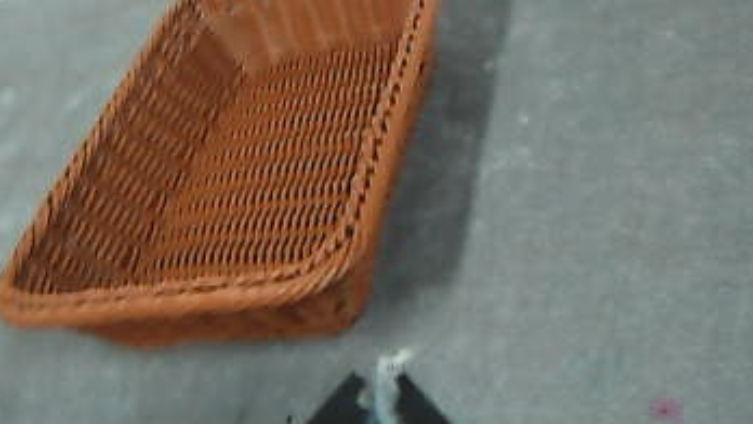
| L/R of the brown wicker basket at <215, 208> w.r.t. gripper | Left. |
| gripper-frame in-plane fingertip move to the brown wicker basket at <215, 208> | 9.6 centimetres left, then 12.6 centimetres down. |
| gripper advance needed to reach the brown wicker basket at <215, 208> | 38.8 centimetres. |
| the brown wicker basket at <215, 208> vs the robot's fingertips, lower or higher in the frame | Higher. |
